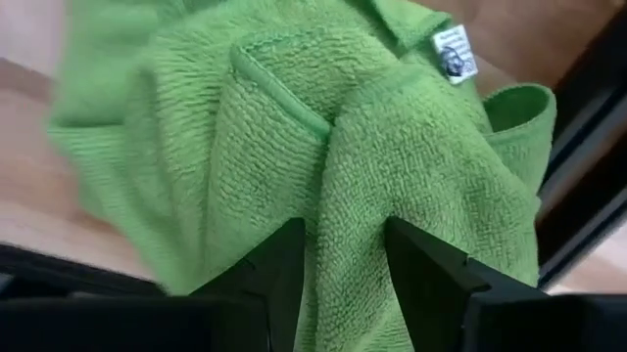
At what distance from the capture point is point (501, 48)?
14.4 centimetres

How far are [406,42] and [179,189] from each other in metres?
0.096

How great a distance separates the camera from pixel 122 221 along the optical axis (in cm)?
12.6

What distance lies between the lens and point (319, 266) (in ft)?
0.332

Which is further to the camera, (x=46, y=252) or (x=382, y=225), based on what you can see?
(x=46, y=252)

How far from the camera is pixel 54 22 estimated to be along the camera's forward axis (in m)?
0.119

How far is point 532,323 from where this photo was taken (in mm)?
44

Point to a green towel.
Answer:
[293,127]

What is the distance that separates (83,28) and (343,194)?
10.6 cm

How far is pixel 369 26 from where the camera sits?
117mm

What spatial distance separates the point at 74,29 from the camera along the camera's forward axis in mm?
110

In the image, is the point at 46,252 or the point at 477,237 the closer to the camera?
the point at 477,237

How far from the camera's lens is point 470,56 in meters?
0.125

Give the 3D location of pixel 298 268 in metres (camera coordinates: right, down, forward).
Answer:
(-0.006, 0.025, 0.088)

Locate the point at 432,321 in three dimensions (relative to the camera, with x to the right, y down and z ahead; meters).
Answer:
(0.026, 0.033, 0.073)

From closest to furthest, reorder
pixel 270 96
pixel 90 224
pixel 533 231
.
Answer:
1. pixel 270 96
2. pixel 533 231
3. pixel 90 224

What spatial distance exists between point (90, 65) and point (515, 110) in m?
0.165

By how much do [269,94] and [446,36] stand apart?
74 millimetres
